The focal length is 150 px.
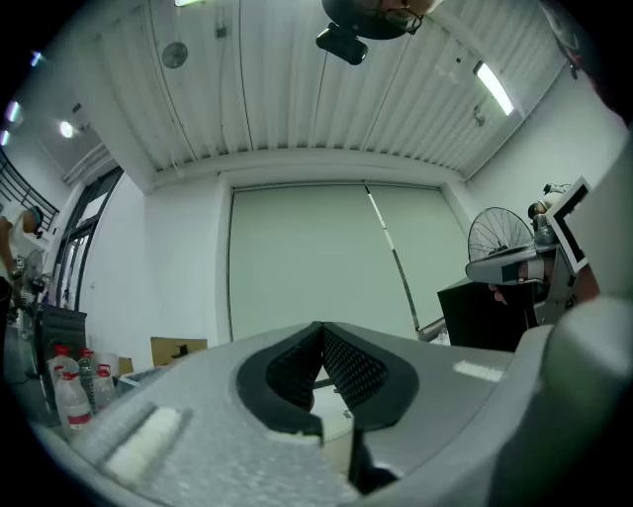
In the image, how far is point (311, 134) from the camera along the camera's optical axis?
147.6cm

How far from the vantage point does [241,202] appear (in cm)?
155.1

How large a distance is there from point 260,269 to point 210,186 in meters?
1.112

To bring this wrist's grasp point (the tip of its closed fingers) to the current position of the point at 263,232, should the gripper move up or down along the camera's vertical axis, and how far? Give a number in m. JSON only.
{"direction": "up", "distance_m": 0.245}

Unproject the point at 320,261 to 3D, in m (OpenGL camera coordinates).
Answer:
(0.033, -0.103, -1.416)

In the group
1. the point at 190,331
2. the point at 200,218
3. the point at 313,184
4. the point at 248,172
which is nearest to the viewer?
the point at 190,331

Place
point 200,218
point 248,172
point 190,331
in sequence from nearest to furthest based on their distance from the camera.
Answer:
point 190,331, point 200,218, point 248,172

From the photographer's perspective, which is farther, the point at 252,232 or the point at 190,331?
the point at 252,232

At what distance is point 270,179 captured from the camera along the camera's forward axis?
165.1cm

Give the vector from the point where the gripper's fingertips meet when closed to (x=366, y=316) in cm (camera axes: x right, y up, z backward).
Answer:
(44.4, -54.9, -116.7)

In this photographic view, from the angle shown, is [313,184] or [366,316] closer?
[366,316]

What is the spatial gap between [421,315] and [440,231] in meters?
1.351

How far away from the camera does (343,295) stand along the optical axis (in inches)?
52.08

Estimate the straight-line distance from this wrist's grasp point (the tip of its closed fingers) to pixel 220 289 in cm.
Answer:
128.0

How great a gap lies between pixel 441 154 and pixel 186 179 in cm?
400.3

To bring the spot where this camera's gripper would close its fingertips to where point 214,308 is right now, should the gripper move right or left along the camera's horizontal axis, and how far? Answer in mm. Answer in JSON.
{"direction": "left", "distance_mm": 773}

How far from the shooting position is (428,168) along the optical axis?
206.2 cm

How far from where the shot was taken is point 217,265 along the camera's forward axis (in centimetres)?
108.9

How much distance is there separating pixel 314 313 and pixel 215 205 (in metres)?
1.381

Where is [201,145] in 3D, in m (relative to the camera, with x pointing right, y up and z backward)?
(-1.320, 1.208, -1.224)

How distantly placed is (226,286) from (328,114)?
2043 millimetres

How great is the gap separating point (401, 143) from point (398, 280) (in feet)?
6.458

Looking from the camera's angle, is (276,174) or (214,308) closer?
(214,308)

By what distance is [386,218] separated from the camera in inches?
69.61

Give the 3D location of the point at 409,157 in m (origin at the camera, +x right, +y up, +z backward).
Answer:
(1.542, 1.557, -2.017)

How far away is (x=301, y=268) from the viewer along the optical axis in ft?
4.470

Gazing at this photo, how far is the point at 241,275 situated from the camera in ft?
4.119
